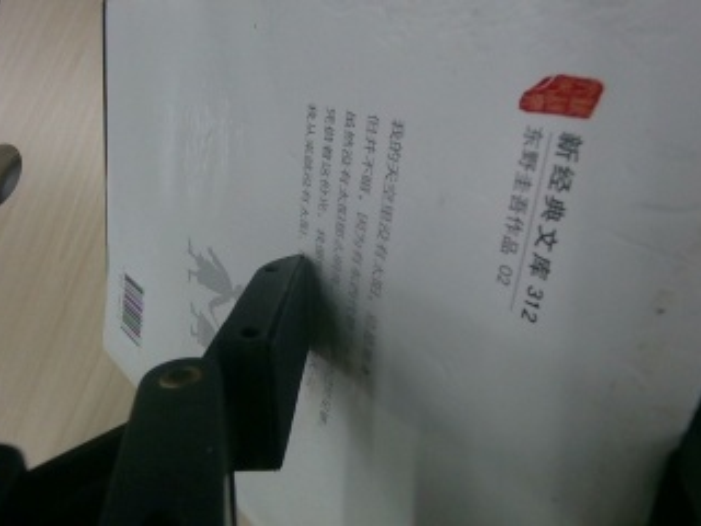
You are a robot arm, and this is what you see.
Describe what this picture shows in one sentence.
A black gripper reaches over a white book with Chinese text and a red seal-like mark on its cover, lying on a light wood-look surface.
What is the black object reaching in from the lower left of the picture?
It is a finger of the gripper.
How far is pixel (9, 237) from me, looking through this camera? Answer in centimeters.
31.1
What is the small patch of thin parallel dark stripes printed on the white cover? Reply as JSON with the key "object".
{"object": "barcode"}
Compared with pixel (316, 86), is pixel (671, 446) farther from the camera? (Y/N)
N
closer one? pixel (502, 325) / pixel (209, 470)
pixel (209, 470)
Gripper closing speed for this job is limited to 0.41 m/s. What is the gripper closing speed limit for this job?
0.41 m/s
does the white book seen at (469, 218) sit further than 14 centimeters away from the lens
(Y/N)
N
